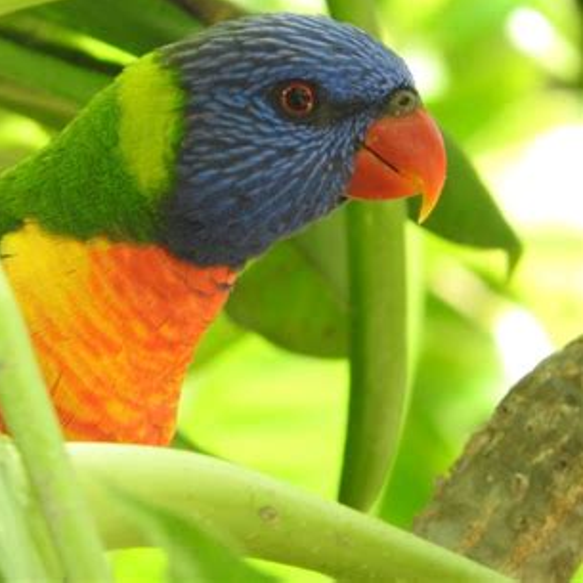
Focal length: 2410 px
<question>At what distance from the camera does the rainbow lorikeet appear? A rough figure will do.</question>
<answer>Roughly 21 in</answer>
